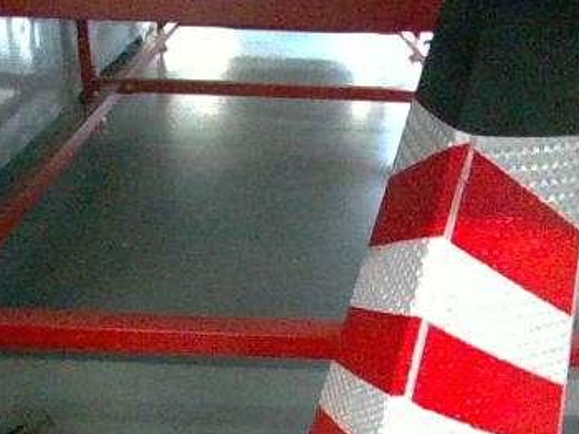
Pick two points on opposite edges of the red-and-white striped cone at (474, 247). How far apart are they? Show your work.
Actual span ≈ 15.8 cm
Endpoints: (372, 236), (578, 260)
Apparent span = √((578 − 372)² + (260 − 236)²) = 207 px
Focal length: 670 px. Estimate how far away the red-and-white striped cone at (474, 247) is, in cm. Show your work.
Depth = focal length × actual span / apparent span = 670 × 15.8 / 207 = 51.1 cm
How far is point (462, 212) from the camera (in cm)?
45.5
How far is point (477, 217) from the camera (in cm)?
45.7
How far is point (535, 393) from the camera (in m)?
0.533
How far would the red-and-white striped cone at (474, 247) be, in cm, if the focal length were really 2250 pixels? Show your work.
Depth = focal length × actual span / apparent span = 2250 × 15.8 / 207 = 171.7 cm
